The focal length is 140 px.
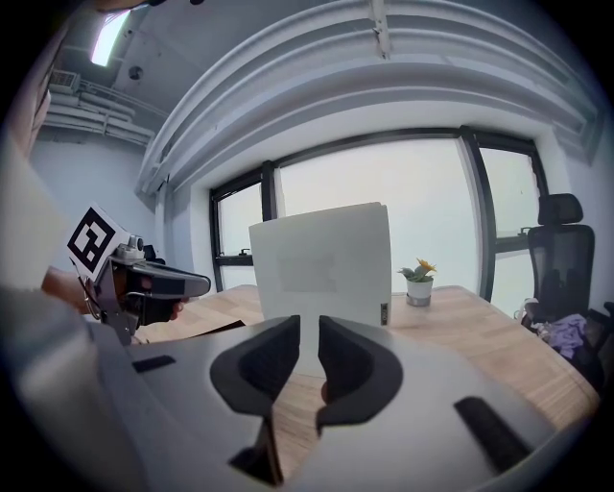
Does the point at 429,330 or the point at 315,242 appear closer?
the point at 315,242

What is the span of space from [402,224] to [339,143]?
778mm

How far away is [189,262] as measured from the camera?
4.581 feet

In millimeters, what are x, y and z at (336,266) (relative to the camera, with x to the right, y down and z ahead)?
(40, 32, 207)

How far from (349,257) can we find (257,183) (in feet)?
4.62

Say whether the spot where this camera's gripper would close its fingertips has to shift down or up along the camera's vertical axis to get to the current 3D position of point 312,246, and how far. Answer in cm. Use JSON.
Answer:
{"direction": "up", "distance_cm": 5.0}

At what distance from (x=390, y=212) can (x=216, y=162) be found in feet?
5.26

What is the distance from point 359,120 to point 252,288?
1.35m

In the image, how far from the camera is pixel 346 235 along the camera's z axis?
198mm

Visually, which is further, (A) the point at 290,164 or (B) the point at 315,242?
(A) the point at 290,164

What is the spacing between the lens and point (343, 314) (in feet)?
0.69

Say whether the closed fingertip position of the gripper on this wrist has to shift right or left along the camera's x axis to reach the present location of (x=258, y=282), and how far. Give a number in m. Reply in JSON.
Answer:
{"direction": "left", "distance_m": 0.091}

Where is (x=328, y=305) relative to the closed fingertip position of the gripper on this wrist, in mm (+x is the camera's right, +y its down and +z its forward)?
(38, 42, 111)

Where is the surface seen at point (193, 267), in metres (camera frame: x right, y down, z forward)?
(-1.283, 0.255, 1.355)

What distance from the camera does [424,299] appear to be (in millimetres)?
444

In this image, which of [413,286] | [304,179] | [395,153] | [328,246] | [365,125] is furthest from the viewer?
[304,179]

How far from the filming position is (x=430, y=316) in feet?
1.22

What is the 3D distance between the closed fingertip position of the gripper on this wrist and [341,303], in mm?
123

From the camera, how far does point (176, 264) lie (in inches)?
63.56

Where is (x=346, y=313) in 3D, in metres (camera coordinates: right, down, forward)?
(0.059, 0.107, 0.208)

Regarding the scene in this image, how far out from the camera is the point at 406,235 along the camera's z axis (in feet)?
2.98

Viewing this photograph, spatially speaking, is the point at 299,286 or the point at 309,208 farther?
the point at 309,208

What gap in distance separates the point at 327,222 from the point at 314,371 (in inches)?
11.65

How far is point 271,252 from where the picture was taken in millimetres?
247

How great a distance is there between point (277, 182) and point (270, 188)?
0.11 metres

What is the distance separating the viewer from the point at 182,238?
1.47 meters

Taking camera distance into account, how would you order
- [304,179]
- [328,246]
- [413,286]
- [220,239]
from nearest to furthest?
[328,246], [413,286], [304,179], [220,239]
